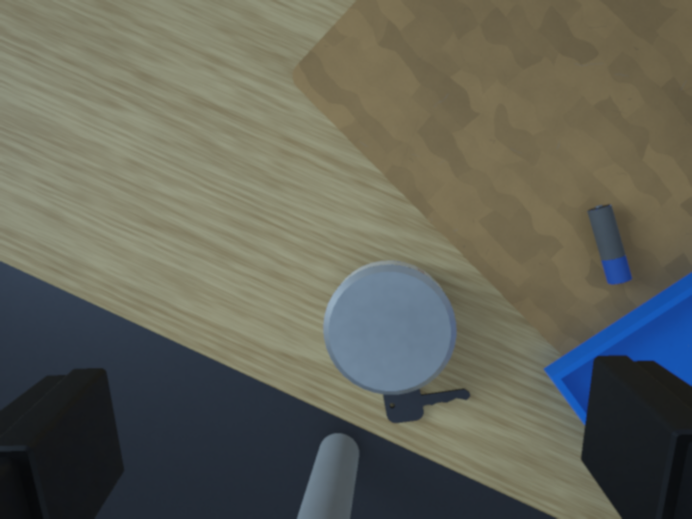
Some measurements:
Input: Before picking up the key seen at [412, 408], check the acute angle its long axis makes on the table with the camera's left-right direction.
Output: 11°.
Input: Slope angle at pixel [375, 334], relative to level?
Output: 0°.
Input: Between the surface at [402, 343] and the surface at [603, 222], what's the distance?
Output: 15 centimeters.
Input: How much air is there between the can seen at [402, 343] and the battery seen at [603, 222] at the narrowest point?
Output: 10 centimeters.
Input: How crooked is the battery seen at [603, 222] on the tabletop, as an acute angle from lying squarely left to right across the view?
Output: 72°.
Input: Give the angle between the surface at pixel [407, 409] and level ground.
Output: 0°.
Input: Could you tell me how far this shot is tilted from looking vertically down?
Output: 8°.
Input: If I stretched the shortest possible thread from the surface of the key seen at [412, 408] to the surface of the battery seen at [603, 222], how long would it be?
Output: 12 centimeters.
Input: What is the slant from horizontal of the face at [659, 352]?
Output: 0°.
